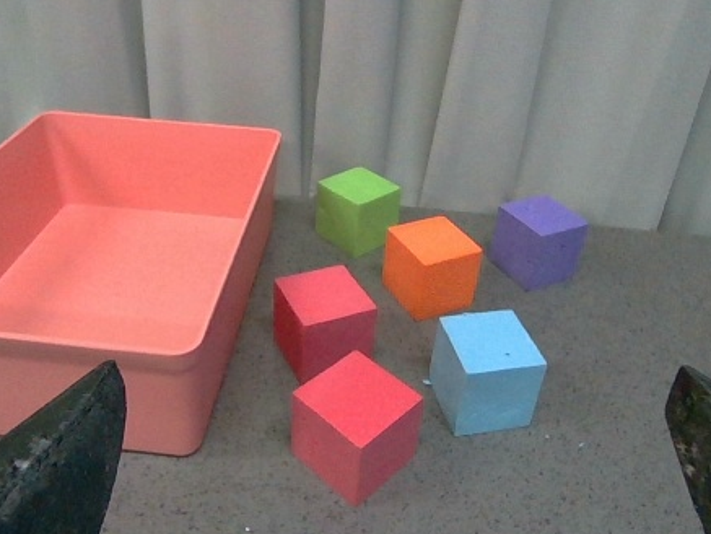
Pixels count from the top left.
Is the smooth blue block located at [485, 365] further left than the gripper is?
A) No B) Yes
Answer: A)
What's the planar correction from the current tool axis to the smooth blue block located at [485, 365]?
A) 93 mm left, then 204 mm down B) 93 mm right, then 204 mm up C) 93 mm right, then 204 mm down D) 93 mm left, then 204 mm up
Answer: C)
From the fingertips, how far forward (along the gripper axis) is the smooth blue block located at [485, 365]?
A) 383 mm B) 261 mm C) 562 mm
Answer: B)
